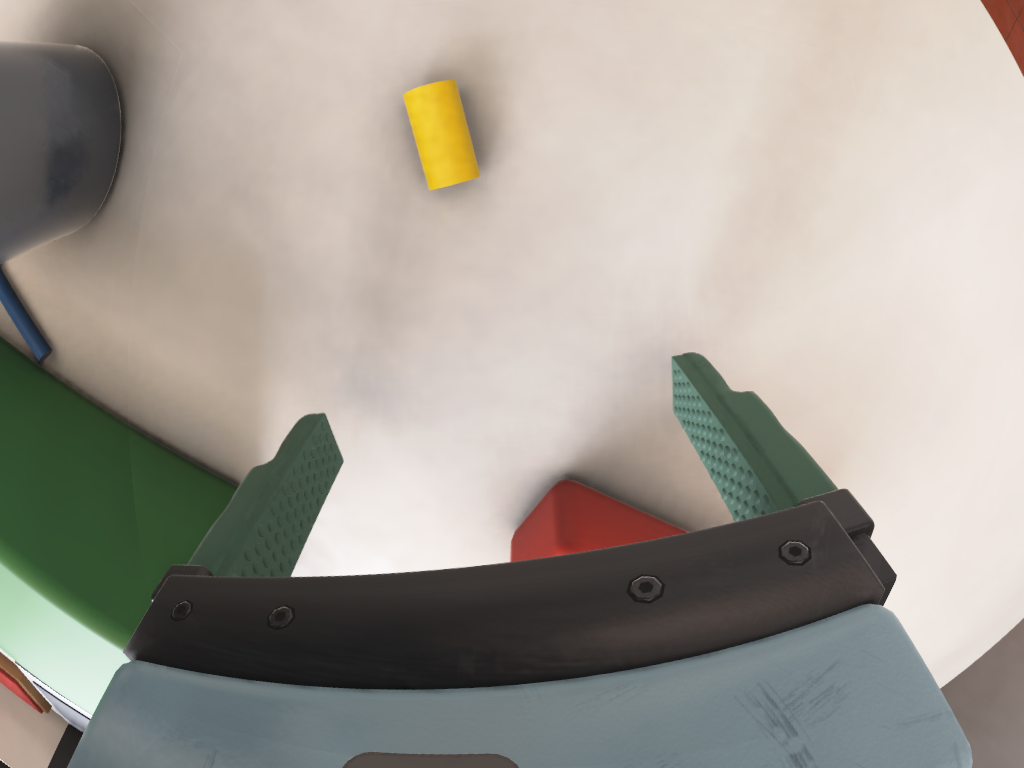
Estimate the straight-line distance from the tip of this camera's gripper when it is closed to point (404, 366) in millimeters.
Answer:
43

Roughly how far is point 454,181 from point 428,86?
29mm

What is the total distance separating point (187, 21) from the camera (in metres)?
0.11

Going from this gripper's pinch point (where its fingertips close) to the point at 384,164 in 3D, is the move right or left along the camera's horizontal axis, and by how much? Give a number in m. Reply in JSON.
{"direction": "left", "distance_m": 0.036}

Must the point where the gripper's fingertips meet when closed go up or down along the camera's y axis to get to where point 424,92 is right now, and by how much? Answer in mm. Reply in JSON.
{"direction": "up", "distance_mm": 89}

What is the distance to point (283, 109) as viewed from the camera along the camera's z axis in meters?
0.13

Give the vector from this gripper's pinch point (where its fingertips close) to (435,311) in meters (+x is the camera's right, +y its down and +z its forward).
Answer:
(-0.021, -0.033, 0.011)

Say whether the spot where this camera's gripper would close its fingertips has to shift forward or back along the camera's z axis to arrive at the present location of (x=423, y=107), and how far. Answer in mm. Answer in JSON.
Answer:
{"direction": "back", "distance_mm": 34}

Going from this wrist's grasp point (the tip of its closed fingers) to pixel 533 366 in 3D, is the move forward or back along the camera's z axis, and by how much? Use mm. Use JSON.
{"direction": "forward", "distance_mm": 20}

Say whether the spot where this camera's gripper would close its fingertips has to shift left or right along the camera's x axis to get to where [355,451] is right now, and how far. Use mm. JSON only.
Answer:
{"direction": "left", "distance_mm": 59}

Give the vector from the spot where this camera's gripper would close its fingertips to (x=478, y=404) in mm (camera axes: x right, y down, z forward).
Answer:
(-8, -1, 27)

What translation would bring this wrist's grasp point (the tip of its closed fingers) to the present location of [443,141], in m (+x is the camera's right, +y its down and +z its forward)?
(-0.014, -0.076, -0.029)

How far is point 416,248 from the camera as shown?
153 mm

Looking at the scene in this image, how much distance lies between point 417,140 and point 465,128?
1.4 centimetres

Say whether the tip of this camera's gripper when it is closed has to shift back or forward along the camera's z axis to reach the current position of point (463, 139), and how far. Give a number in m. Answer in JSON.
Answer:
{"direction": "back", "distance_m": 0.027}

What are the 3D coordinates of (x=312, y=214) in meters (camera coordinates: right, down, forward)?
(-0.066, -0.056, 0.147)

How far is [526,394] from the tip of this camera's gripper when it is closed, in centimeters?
2.7

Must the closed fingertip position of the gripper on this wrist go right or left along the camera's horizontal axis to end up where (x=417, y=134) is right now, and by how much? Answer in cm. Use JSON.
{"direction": "left", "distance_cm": 2.2}

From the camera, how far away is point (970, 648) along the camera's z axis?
331 mm

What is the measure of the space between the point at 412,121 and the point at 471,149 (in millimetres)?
19
